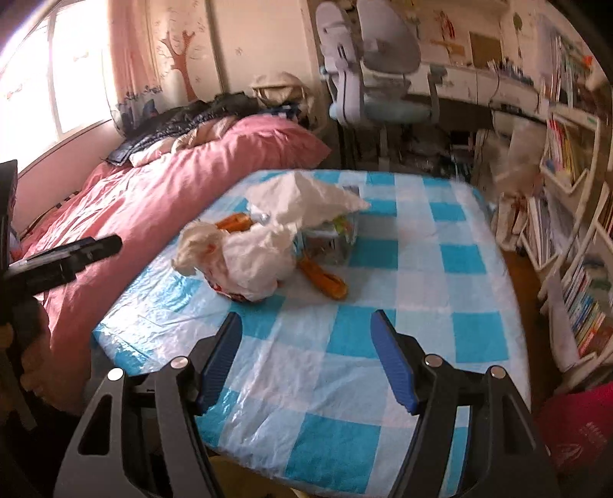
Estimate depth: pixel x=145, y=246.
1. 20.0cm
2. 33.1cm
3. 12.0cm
2. 33.1cm
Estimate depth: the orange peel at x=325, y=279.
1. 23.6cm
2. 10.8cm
1. 23.6cm
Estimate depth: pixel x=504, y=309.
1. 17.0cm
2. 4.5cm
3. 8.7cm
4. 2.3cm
1. 17.0cm
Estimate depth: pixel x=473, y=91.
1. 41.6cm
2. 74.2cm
2. 74.2cm
